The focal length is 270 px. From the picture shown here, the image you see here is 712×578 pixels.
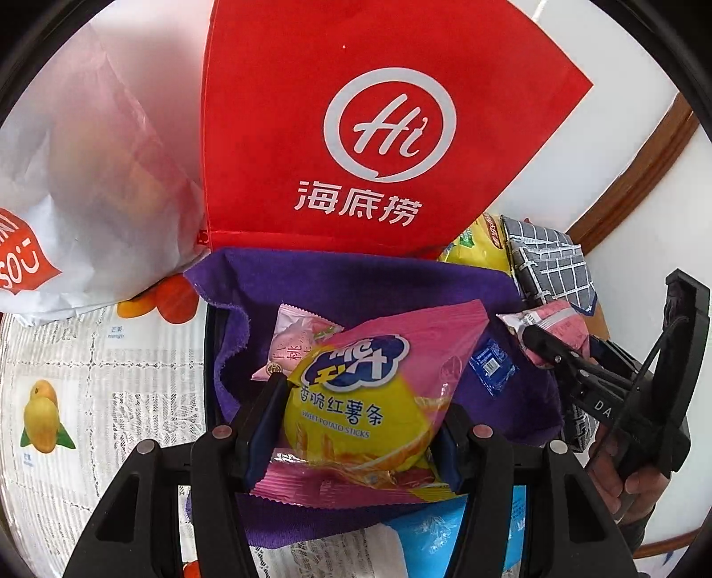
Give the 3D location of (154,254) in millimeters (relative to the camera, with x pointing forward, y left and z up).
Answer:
(169, 153, 43)

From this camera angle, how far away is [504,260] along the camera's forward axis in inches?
12.92

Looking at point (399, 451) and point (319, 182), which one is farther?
point (319, 182)

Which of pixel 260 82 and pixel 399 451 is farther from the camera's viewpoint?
pixel 260 82

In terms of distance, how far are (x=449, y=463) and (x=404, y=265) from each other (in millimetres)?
203

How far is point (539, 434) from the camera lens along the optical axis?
20.9 cm

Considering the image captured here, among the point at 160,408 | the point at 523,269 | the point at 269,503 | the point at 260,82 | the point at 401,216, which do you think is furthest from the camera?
the point at 523,269

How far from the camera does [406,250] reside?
243 millimetres

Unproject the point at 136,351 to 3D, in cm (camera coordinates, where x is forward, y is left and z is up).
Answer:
(16.5, 17.0, -3.3)

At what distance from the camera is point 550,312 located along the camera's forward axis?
18.3cm

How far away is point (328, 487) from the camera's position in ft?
0.292

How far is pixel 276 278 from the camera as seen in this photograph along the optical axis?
220 millimetres

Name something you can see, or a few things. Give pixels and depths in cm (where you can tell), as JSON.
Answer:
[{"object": "purple cloth-lined box", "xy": [356, 276], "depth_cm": 24.4}, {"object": "fruit-print tablecloth", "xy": [89, 378]}, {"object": "white plastic bag", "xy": [89, 178]}, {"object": "small blue sachet", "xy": [492, 363], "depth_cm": 24.8}, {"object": "red Haidilao bag", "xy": [356, 134], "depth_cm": 13.9}]

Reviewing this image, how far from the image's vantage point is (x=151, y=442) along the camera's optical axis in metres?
0.062

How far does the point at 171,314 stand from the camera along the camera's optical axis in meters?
0.191

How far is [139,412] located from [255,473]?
0.491ft

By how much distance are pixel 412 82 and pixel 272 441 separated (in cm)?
18.2

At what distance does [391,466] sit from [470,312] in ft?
0.216
